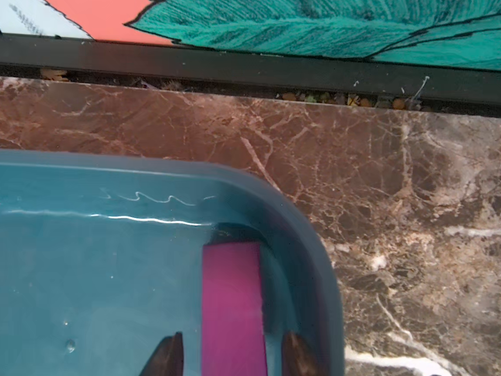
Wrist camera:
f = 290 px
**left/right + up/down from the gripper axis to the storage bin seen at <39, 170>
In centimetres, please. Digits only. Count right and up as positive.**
[-7.3, 4.2]

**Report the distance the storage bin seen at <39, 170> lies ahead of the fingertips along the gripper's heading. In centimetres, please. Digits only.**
3.9

